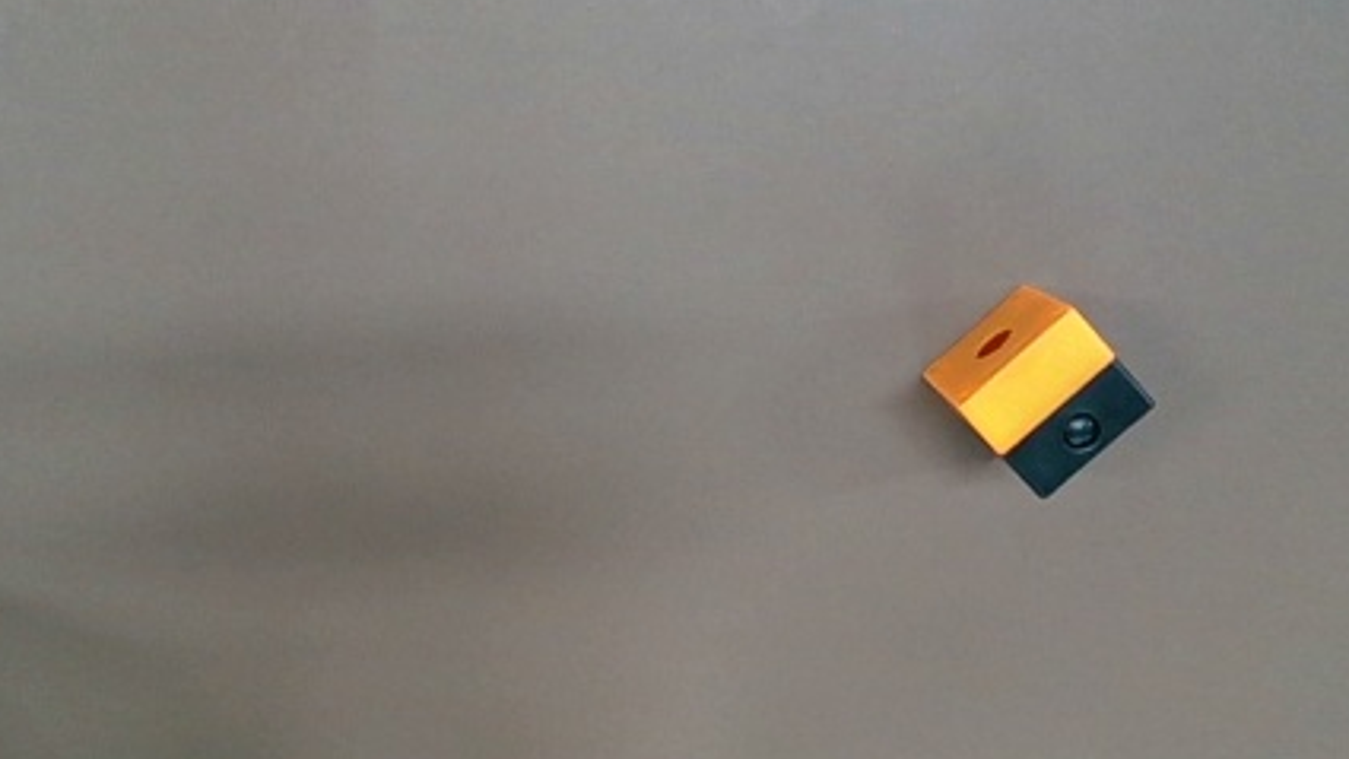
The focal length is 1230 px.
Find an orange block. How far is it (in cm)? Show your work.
Position in the image: (1036, 354)
Edges: (964, 414), (1078, 314)
Size in pixels = √((1078 − 964)² + (414 − 314)²) = 152 px
Actual size ≈ 7.1 cm
Depth = focal length × actual size ÷ size in pixels = 1230 × 7.1 ÷ 152 = 57.5 cm
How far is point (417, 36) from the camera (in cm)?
61.1
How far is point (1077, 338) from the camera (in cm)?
57.4
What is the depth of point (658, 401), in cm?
65.3
